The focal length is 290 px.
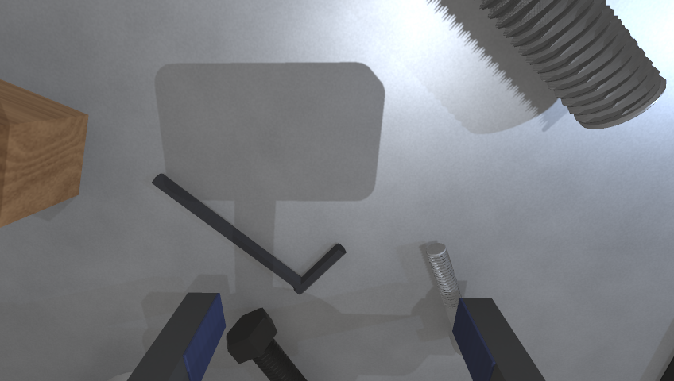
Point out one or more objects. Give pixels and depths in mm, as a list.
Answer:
- bolt [445, 283]: 113 mm
- hex key [247, 241]: 116 mm

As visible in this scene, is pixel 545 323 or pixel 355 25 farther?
pixel 545 323

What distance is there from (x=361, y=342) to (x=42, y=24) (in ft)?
0.56

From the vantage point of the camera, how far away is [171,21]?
93mm

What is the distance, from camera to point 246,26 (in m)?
0.09

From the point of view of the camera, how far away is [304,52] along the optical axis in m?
0.10

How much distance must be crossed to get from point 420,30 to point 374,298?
10.5 centimetres

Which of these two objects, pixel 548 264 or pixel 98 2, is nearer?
pixel 98 2

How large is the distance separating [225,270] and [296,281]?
0.03 meters

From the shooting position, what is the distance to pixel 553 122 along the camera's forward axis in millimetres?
100

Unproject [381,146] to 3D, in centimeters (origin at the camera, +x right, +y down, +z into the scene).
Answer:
(1.6, -1.6, 10.5)

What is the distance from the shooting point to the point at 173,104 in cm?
10.2

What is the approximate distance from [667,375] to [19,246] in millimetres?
296

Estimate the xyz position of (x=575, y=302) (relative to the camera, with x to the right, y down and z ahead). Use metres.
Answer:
(0.103, 0.049, 0.126)

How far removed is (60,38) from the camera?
9.6cm

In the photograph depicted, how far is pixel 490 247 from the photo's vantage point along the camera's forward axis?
11.8cm

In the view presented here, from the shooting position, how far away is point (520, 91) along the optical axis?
0.10 m
